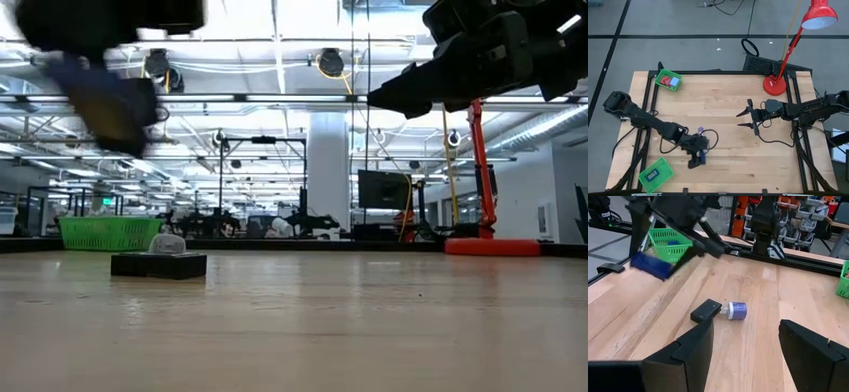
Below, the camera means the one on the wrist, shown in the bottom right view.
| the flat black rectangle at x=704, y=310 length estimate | 0.064 m |
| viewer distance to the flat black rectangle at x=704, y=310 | 0.346 m |
